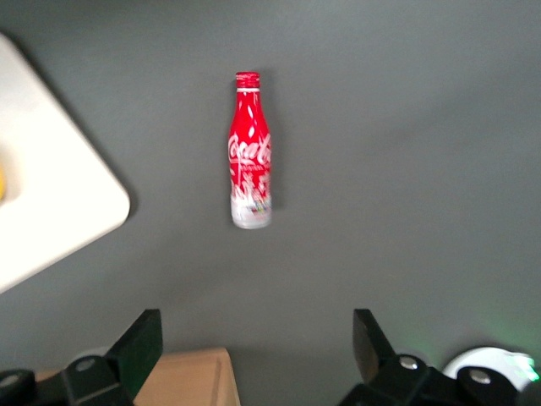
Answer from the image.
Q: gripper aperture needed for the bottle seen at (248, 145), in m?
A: 0.052 meters
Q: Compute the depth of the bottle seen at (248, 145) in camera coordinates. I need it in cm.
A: 38.7 centimeters
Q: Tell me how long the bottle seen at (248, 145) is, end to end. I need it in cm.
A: 19.2 centimeters
